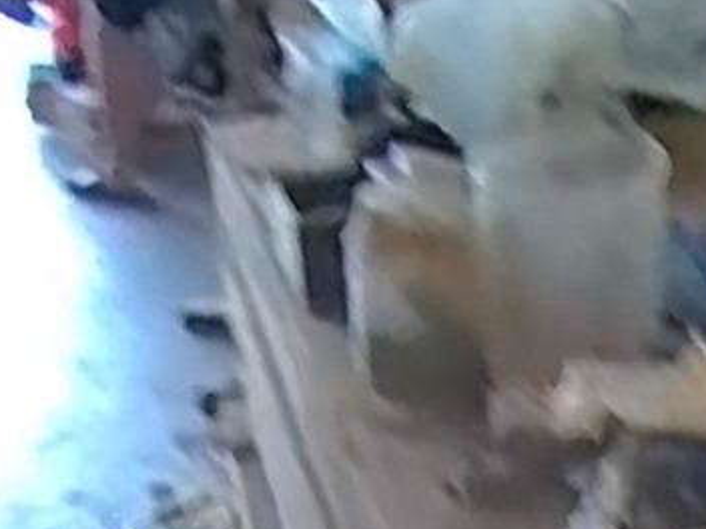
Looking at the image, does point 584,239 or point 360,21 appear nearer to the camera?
point 584,239

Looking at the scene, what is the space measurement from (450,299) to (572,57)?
37.1cm

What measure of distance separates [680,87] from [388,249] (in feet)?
1.226

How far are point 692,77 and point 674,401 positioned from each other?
555mm

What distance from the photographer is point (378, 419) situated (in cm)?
99.8

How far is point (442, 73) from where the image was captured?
1346 mm

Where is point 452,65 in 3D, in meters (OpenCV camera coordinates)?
(0.086, -0.172, 1.336)

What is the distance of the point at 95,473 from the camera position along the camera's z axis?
2.646 metres

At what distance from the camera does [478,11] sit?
51.09 inches

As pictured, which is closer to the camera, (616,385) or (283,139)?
(616,385)

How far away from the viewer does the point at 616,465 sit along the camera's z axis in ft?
2.649

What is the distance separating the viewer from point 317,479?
1.289 m

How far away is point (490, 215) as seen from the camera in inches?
38.94

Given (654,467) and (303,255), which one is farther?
(303,255)

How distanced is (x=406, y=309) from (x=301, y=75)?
1.605 feet

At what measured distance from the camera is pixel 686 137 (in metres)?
1.212

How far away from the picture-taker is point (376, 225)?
1.103m

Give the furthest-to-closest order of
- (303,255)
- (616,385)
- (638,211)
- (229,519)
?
(229,519), (303,255), (638,211), (616,385)

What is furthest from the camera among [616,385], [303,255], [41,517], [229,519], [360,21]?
[41,517]

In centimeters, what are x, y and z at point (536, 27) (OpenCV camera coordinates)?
(15.6, -20.1, 131.5)

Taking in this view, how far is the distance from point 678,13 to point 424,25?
0.707 ft

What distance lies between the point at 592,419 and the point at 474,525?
88 mm

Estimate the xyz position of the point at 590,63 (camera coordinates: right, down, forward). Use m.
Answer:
(0.204, -0.172, 1.325)
